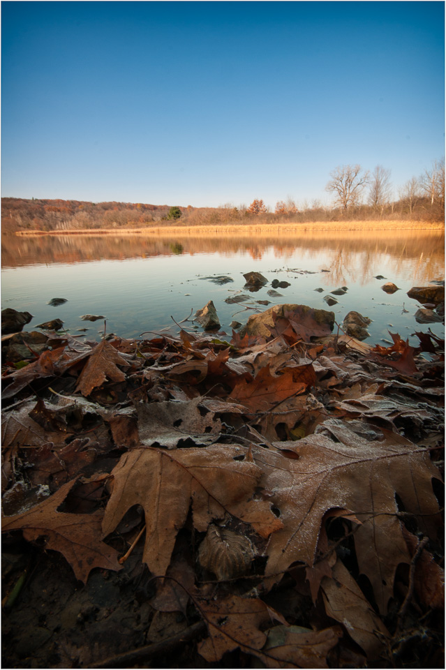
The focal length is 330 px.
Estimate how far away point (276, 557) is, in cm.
22.2
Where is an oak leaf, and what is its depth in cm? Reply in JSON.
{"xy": [185, 490], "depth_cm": 25.5}
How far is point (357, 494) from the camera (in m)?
0.258
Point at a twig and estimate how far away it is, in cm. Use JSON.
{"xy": [410, 583], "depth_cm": 21.0}
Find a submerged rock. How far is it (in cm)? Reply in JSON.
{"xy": [280, 310], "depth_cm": 115.8}
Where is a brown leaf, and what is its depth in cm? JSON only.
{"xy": [352, 490], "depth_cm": 26.0}
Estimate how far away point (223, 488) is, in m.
0.254
